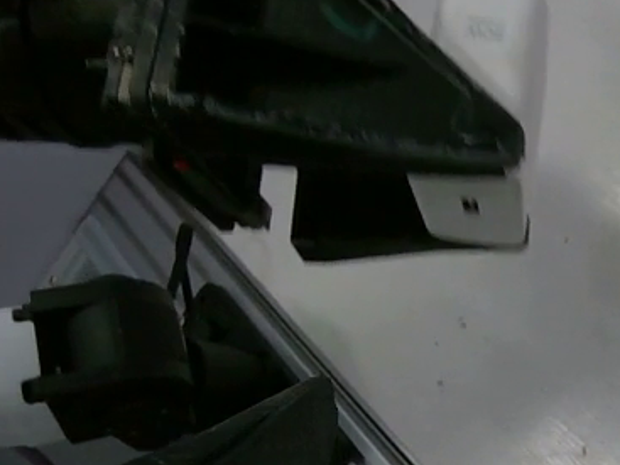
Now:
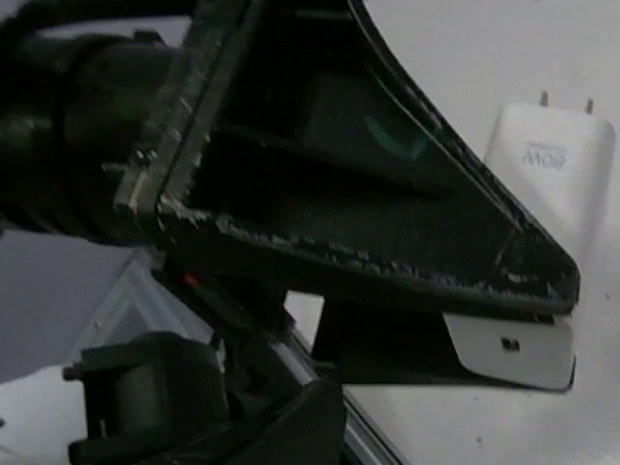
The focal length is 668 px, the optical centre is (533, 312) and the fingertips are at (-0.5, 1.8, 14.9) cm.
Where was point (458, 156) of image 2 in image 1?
[408, 34]
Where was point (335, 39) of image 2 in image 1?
out of view
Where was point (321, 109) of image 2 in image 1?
out of view
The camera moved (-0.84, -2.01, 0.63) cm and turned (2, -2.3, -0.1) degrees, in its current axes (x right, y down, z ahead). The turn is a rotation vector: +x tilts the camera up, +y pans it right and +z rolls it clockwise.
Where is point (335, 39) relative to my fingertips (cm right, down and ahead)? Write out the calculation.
In image 1: out of view, so can't triangulate
Estimated depth ~ 15.5 cm
Right of the camera = (x - centre x) * depth / focal length = (335 - 533) * 15.5 / 668 = -4.6 cm
Down from the camera = (y - centre y) * depth / focal length = (39 - 312) * 15.5 / 668 = -6.3 cm
Offset = (right, down, depth) - fingertips = (-4.6, -6.3, 15.5) - (-0.5, 1.8, 14.9) = (-4.1, -8.1, 0.6) cm
Between the fingers? no
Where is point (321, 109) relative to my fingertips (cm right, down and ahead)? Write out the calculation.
In image 1: out of view, so can't triangulate
Estimated depth ~ 15.2 cm
Right of the camera = (x - centre x) * depth / focal length = (321 - 533) * 15.2 / 668 = -4.8 cm
Down from the camera = (y - centre y) * depth / focal length = (109 - 312) * 15.2 / 668 = -4.6 cm
Offset = (right, down, depth) - fingertips = (-4.8, -4.6, 15.2) - (-0.5, 1.8, 14.9) = (-4.3, -6.4, 0.3) cm
Between the fingers? no
